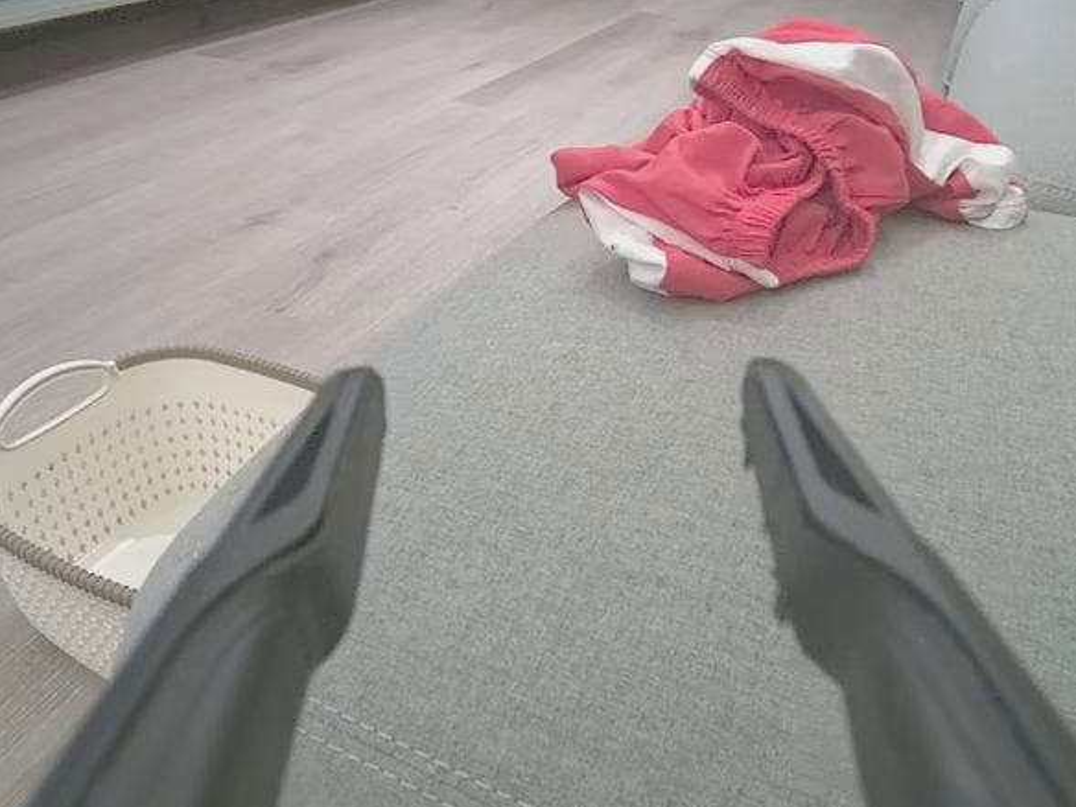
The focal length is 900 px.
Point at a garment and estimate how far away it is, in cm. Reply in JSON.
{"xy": [734, 207], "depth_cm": 39.8}
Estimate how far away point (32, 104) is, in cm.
181.4
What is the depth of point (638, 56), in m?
2.398
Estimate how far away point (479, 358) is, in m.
0.383
